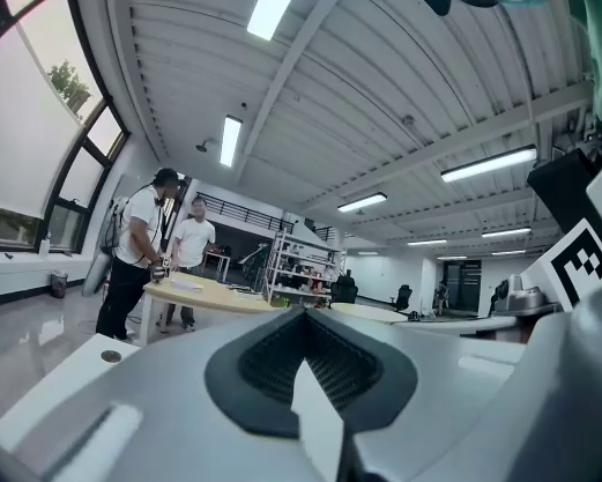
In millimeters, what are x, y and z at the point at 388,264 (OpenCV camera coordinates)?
(3116, 860, 5853)

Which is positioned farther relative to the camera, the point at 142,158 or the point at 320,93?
the point at 142,158

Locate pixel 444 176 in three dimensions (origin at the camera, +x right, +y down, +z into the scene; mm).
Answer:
(1796, -773, 1729)

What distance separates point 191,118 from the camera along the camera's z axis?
2031mm

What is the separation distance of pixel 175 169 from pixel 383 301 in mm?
7247

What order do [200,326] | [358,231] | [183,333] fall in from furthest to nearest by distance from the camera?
[358,231]
[200,326]
[183,333]

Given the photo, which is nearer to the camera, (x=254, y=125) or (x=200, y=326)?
(x=254, y=125)

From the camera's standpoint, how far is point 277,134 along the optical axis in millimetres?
2229

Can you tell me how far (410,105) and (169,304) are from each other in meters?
3.443

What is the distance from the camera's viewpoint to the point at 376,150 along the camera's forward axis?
213.7cm

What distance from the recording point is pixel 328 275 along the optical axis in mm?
4459

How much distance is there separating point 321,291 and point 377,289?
2605mm

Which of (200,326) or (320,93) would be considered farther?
(200,326)

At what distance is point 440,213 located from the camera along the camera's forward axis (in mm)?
3129

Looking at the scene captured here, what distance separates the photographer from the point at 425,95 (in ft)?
3.725

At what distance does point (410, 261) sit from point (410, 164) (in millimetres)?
4409

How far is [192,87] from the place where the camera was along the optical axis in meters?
1.465

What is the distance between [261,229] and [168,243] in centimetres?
452.6

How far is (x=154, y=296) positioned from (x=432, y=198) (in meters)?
4.240

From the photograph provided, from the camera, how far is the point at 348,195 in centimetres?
369.8

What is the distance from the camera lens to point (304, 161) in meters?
2.760

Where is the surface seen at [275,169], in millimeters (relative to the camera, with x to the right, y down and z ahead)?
(-494, -1382, 3178)

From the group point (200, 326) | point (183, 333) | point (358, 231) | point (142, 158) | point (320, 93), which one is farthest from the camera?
point (358, 231)
